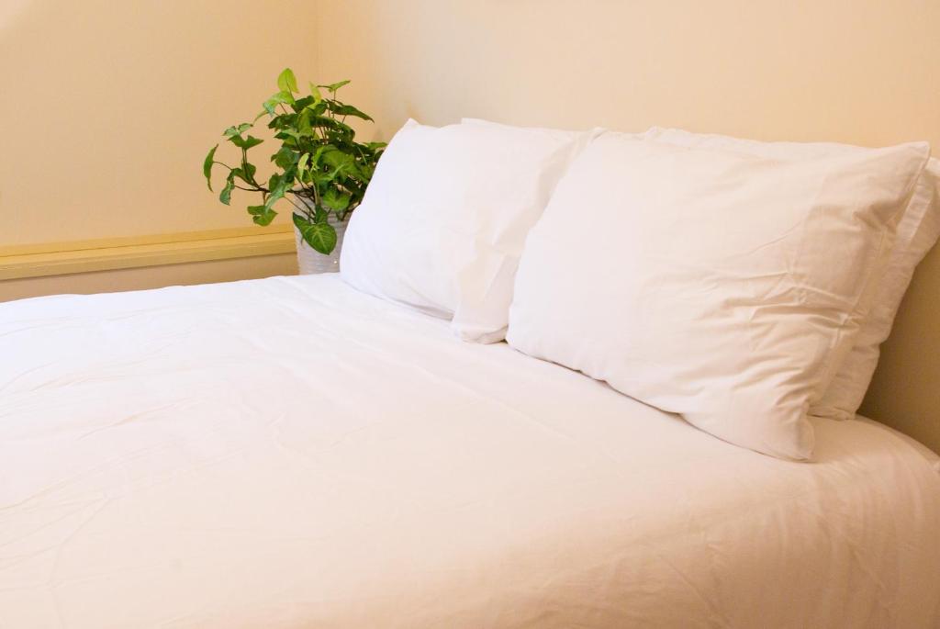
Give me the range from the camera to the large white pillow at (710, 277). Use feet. 7 feet.
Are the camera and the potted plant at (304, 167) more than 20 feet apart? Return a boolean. False
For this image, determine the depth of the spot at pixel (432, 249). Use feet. 8 feet.
